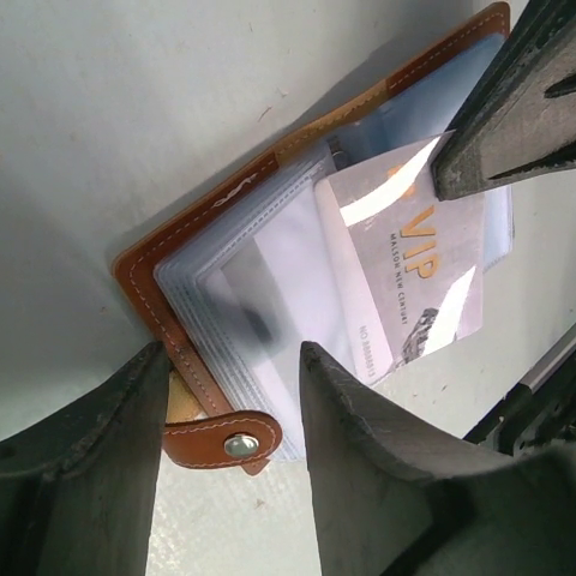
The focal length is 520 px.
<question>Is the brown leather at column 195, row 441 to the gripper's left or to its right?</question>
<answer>left</answer>
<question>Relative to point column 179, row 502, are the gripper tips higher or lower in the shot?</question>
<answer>higher</answer>
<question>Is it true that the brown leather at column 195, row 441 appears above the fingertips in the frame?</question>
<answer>no</answer>
